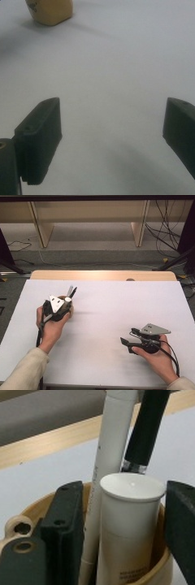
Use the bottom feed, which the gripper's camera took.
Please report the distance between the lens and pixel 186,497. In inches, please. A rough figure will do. Its depth is about 3 inches.
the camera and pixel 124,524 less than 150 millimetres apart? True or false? true
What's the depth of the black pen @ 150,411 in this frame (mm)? Close to 115 millimetres.
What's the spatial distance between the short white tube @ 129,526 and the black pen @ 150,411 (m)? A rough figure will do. Straight line: 0.05 metres.
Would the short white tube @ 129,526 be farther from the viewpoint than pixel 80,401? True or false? false
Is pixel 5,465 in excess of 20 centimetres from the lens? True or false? true
